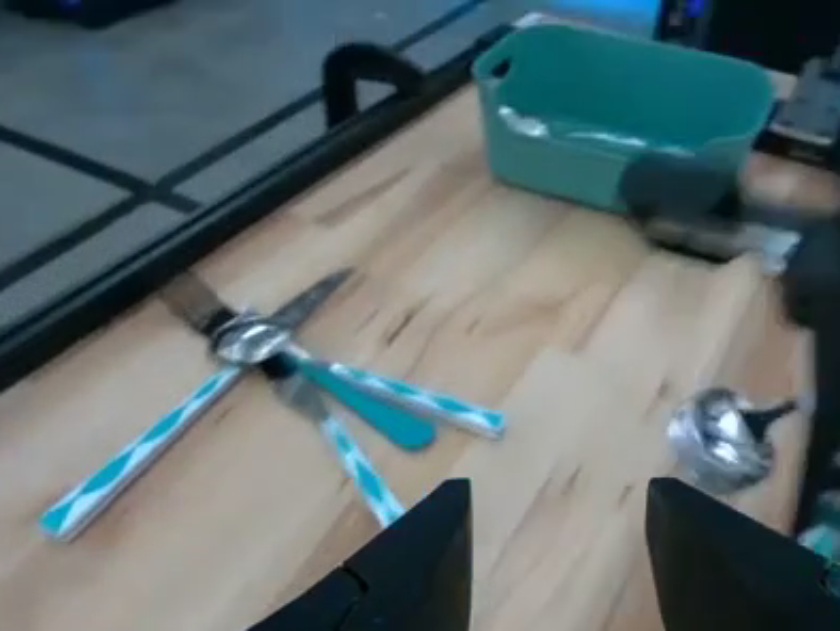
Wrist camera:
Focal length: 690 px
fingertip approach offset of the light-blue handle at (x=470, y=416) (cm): 24
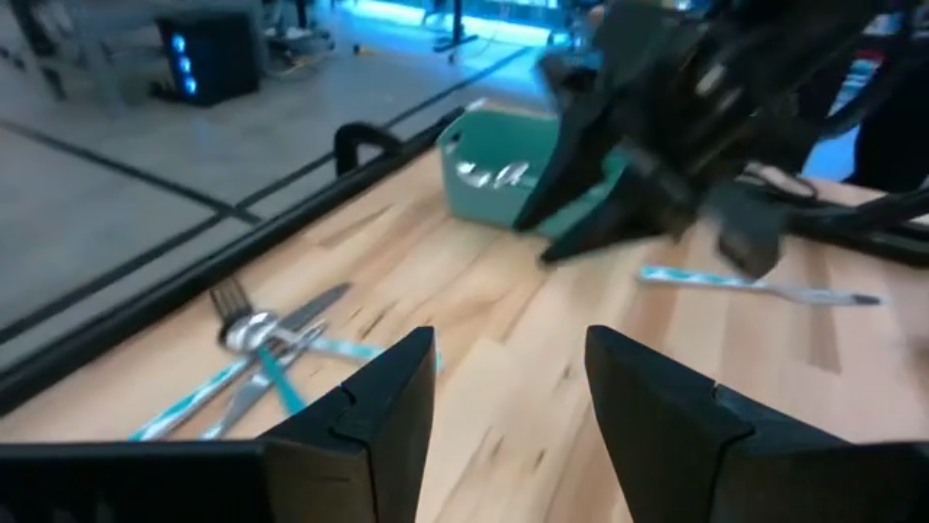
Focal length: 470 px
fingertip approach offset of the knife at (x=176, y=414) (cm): 15
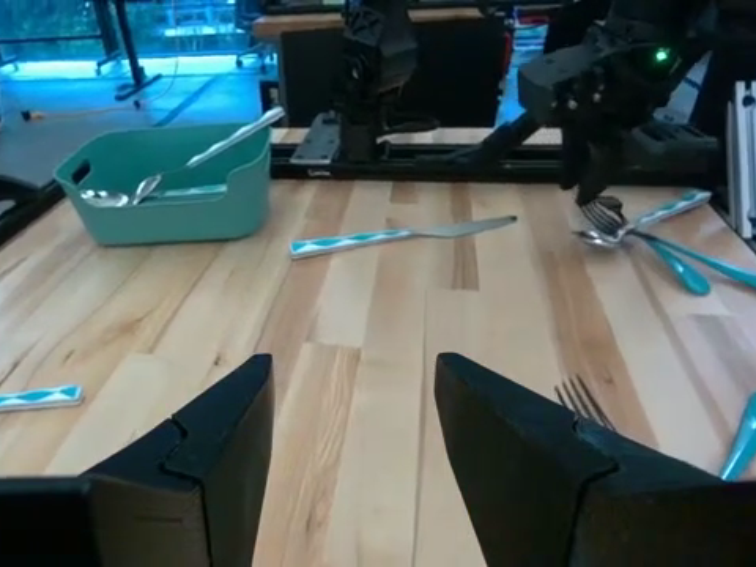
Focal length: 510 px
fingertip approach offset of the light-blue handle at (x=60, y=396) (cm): 20
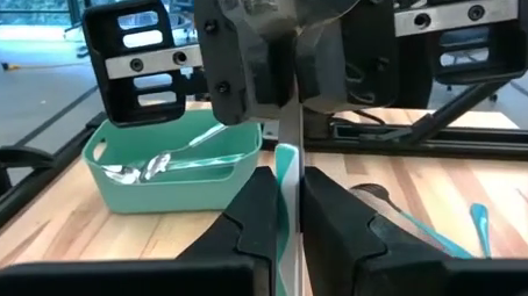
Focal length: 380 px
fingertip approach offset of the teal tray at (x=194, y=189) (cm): 28
